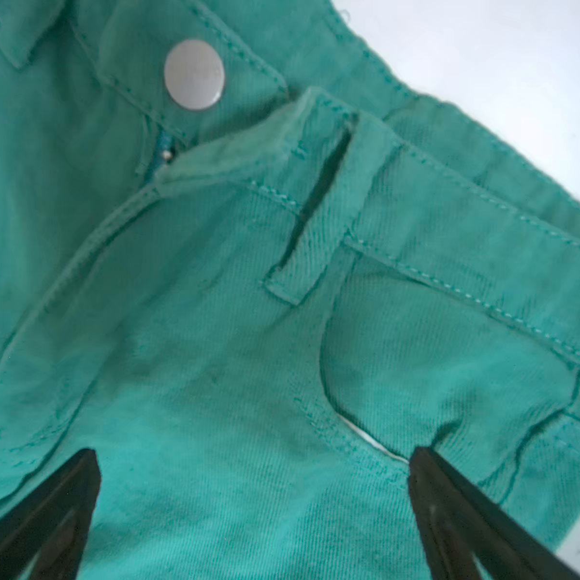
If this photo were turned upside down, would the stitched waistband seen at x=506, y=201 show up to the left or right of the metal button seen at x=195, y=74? Left
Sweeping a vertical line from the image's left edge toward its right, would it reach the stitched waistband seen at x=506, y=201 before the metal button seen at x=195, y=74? No
